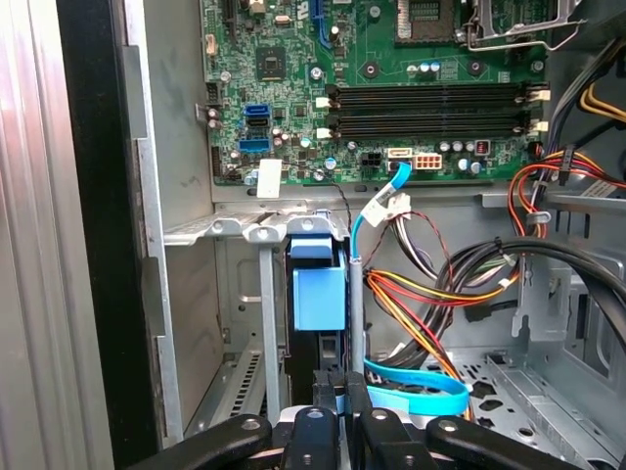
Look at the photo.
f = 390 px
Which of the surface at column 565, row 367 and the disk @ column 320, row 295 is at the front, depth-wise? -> the disk @ column 320, row 295
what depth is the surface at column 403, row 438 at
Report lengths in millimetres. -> roughly 98 millimetres
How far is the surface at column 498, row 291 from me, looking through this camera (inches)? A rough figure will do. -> roughly 10 inches
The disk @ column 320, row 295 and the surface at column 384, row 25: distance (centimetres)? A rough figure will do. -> roughly 21 centimetres
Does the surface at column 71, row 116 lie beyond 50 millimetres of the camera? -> yes
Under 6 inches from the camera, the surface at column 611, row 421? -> no
